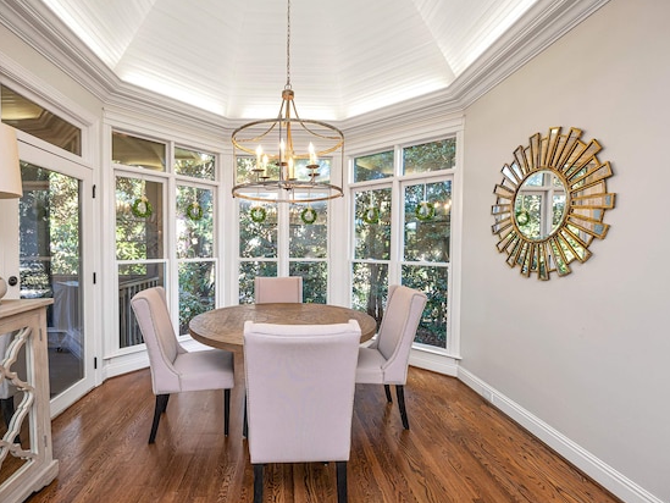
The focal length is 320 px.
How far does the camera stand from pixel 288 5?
290 centimetres

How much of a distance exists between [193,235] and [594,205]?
3658 mm

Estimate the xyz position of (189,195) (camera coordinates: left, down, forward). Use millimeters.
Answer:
(1731, -656, 3692)

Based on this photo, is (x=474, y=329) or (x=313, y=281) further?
(x=313, y=281)

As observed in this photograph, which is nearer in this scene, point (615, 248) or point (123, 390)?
point (615, 248)

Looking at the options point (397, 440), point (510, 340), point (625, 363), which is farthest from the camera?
point (510, 340)

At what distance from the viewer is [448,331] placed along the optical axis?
3435mm

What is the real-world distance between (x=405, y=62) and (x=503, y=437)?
136 inches

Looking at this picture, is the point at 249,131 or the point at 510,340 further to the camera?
the point at 249,131

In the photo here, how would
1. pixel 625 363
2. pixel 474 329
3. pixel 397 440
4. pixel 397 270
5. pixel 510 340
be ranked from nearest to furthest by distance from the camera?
pixel 625 363, pixel 397 440, pixel 510 340, pixel 474 329, pixel 397 270

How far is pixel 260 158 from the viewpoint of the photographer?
6.89ft

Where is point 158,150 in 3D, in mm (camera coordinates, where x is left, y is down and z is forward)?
(1952, -1103, 3394)

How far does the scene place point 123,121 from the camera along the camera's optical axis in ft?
9.94

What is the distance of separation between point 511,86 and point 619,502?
108 inches

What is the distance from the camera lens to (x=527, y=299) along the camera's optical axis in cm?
247

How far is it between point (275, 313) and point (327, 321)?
19.5 inches

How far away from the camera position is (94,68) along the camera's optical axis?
2538 millimetres

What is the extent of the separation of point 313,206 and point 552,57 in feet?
8.75

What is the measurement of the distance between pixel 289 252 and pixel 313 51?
2331 mm

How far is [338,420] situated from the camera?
149 cm

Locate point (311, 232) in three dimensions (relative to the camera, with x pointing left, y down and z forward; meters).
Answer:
(0.32, -0.25, 4.17)

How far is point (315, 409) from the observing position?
4.78ft

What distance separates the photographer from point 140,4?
106 inches
